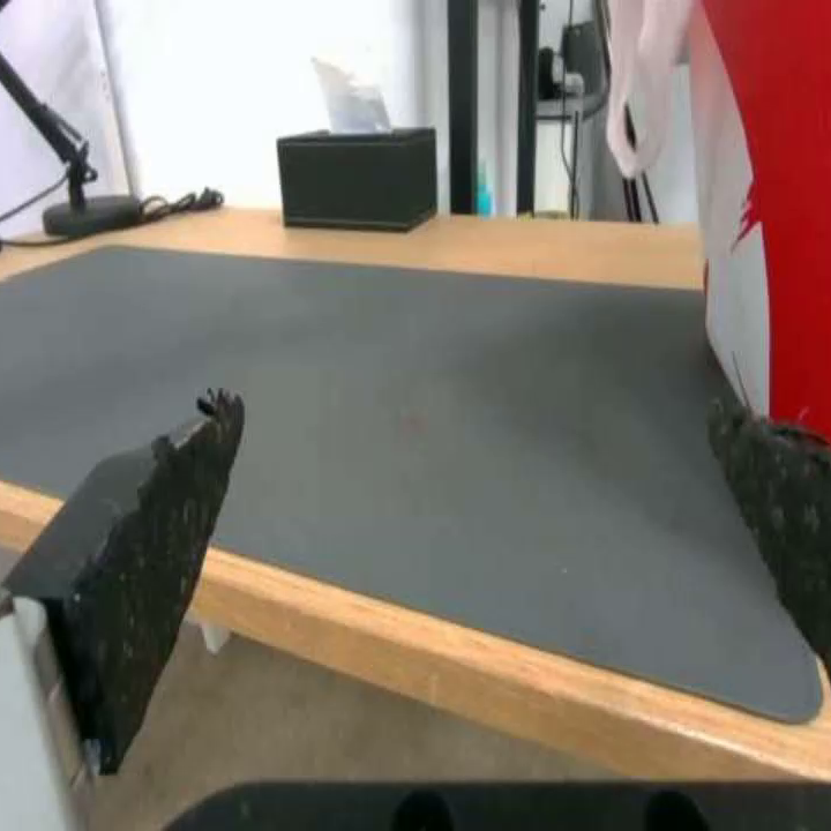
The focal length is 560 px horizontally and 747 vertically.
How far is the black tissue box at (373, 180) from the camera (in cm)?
81.5
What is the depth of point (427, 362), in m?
0.442
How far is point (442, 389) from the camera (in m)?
0.408
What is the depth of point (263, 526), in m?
0.305
